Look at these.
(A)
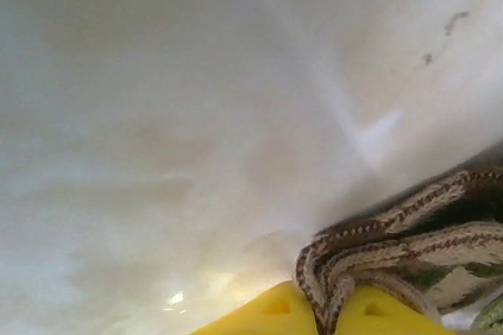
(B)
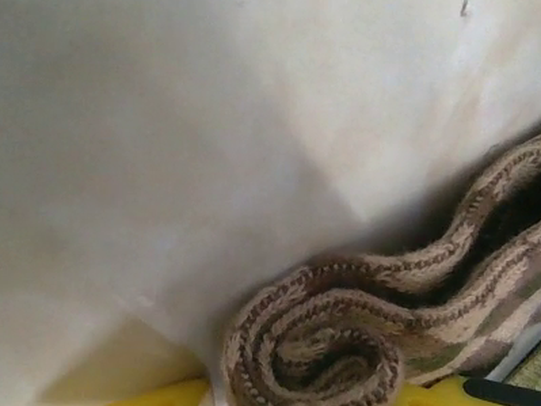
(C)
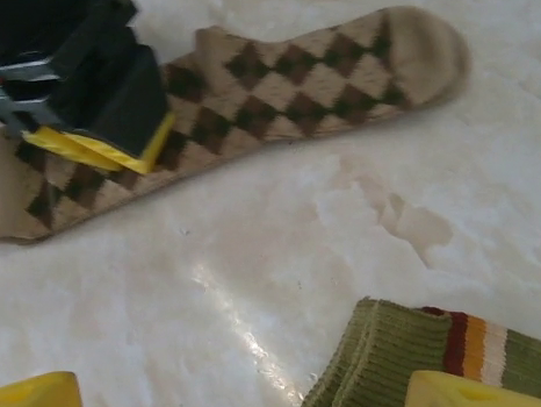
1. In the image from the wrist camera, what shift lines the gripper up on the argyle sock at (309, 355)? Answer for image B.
3 mm right and 16 mm up should do it.
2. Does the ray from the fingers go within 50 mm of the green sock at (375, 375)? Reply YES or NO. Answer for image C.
NO
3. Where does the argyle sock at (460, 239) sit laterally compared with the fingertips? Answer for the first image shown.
Estimate: 26 mm right.
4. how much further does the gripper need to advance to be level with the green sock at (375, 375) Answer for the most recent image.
79 mm more.
